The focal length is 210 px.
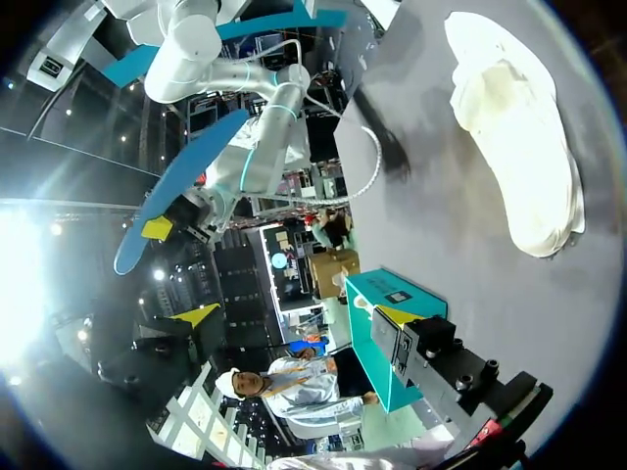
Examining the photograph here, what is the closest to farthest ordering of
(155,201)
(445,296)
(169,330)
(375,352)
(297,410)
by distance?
(169,330) → (155,201) → (445,296) → (375,352) → (297,410)

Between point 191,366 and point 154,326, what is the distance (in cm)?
2.2

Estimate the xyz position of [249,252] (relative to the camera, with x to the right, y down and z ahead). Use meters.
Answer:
(-1.672, 0.507, 5.850)

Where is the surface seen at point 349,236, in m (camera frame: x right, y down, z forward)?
(0.820, 0.035, 3.981)

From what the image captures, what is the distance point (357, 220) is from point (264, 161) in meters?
0.58

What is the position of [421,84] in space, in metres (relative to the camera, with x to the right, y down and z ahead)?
(0.215, -0.282, 0.267)

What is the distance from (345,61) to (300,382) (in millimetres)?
3187

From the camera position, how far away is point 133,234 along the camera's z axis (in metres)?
0.17

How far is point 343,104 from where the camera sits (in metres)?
2.24

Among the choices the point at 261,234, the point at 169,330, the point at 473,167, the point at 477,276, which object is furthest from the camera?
the point at 261,234

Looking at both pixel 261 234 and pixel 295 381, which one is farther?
pixel 261 234

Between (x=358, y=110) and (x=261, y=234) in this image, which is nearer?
(x=358, y=110)

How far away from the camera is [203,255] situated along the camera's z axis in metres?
5.86

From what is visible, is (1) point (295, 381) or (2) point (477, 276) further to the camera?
(1) point (295, 381)

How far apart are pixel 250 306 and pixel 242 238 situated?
2.16 m

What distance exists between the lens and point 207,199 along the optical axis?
1.173 feet

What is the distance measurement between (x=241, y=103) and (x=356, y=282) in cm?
266.7

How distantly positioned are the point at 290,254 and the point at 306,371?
14.011ft

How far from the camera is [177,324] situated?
6.9 cm

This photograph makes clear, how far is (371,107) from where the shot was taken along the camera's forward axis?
0.49 meters

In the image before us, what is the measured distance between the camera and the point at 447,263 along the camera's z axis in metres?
0.34

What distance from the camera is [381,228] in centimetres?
64.6

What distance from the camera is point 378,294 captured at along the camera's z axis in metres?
0.49
